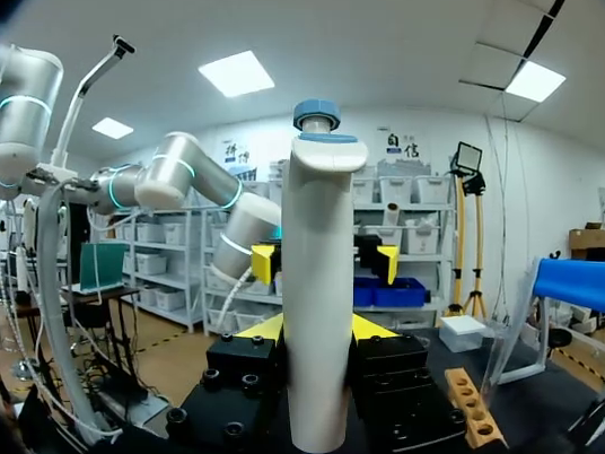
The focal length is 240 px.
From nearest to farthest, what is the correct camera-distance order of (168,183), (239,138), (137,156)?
(168,183)
(239,138)
(137,156)

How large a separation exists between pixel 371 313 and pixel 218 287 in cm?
150.8

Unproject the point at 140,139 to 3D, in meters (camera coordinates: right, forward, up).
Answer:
(-2.811, 3.206, 1.494)

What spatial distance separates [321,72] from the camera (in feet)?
6.36

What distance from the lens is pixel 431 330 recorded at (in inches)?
25.92

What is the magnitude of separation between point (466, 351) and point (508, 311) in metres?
2.41

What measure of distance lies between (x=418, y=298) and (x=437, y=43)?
2.10 metres

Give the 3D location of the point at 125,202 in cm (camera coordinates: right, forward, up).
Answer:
(-49.4, 52.8, 6.8)

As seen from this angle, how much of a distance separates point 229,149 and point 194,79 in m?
1.13

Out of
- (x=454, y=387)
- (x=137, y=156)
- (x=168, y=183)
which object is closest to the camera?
(x=454, y=387)

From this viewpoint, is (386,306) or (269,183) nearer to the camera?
(386,306)

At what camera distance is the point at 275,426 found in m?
0.28

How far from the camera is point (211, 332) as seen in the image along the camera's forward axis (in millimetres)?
2345

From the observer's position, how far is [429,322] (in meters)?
1.98

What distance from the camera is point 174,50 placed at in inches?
57.29

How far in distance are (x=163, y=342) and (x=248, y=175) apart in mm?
2140

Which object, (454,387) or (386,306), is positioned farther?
(386,306)

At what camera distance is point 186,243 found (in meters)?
2.32

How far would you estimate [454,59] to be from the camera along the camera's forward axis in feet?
4.48

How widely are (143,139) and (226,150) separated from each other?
1.79m

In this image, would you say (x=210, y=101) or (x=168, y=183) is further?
(x=210, y=101)

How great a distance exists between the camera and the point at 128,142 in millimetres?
3249

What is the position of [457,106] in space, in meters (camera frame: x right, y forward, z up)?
(1.774, 2.077, 1.417)
